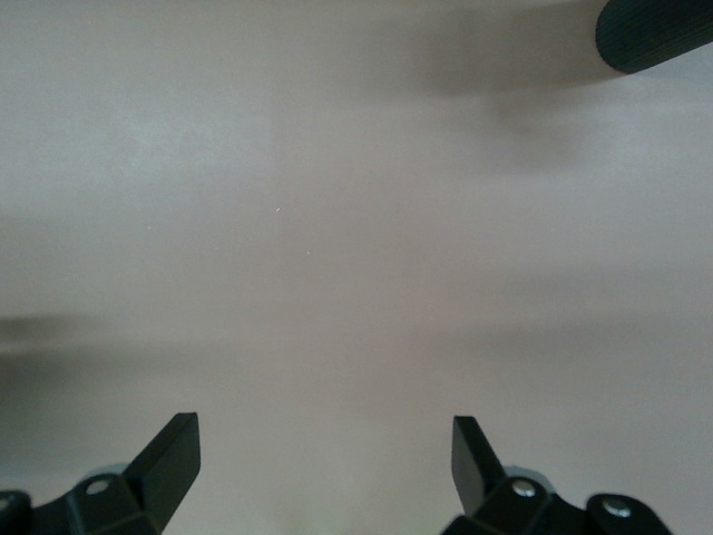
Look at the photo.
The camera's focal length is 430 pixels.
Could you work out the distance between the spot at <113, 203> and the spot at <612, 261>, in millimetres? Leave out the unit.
666
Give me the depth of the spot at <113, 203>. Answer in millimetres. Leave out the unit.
565
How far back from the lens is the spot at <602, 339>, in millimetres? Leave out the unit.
591
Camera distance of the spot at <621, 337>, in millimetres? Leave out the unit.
590
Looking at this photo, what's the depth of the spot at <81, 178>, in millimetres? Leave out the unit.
559
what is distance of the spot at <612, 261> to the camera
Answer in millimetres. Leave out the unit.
570
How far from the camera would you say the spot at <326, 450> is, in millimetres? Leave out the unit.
632
